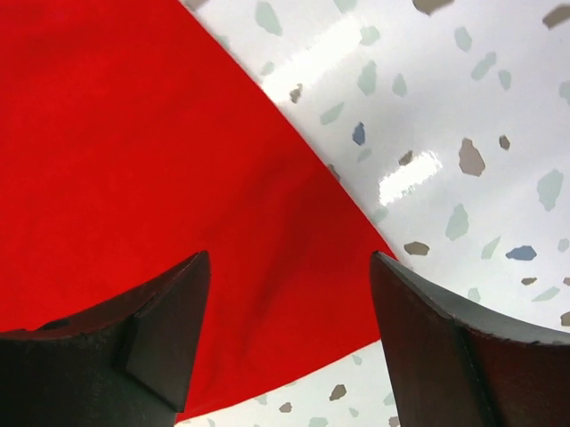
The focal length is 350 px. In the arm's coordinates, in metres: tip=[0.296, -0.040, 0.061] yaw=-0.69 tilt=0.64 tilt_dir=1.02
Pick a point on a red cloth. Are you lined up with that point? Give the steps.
Red cloth: at (147, 156)
Spot straight below the gripper: (299, 228)
Gap right in the picture ≈ -0.083 m
Gap up in the picture ≈ 0.041 m
Picture right, in the arm's axes = (cos(yaw), sin(yaw)) = (cos(-0.69), sin(-0.69)) = (0.771, -0.637)
Picture up, in the arm's axes = (-sin(yaw), cos(yaw)) = (0.637, 0.771)
Move = gap right × picture right + gap up × picture up = -0.083 × (0.771, -0.637) + 0.041 × (0.637, 0.771) = (-0.038, 0.084) m
New position = tip + move = (0.296, -0.040) + (-0.038, 0.084) = (0.258, 0.044) m
Length of the move = √((-0.038)² + 0.084²) = 0.092 m
Lined up (within 0.02 m)? 0.092 ≥ 0.02, so no
